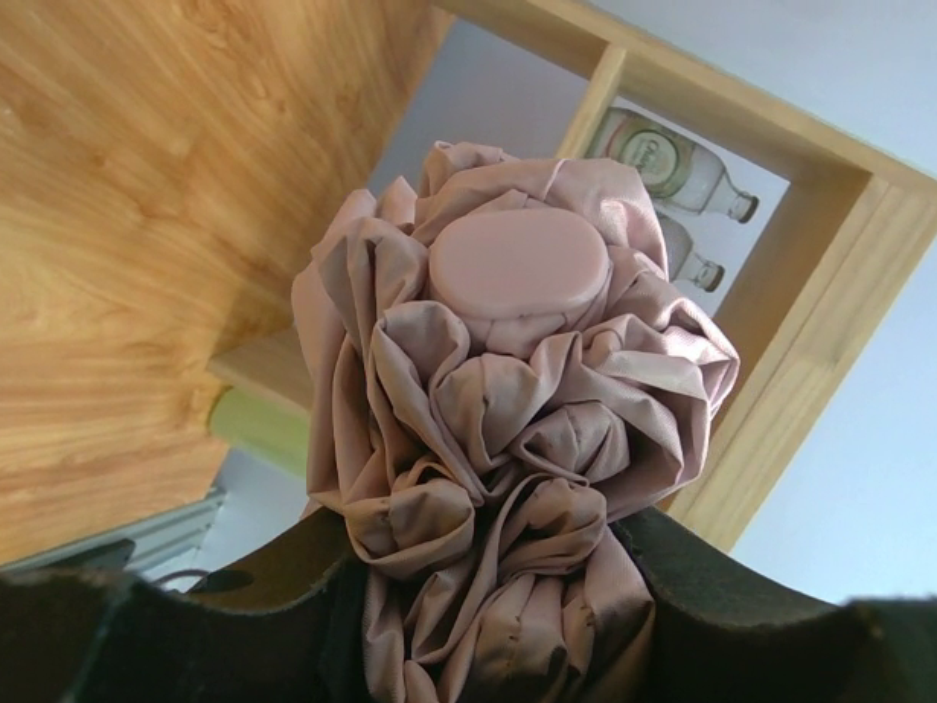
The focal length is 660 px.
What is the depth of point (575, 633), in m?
0.074
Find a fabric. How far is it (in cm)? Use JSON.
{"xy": [505, 430], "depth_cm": 8.0}
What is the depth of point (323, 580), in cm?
7.3
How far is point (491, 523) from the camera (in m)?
0.083
